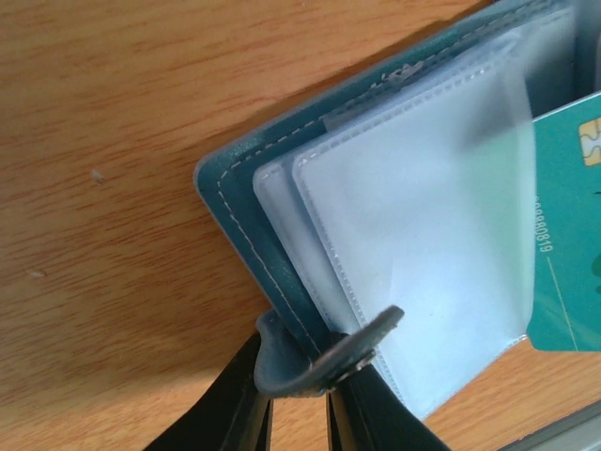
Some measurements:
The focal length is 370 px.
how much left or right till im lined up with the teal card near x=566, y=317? right: 3.0 inches
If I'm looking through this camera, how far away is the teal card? 4.0 inches
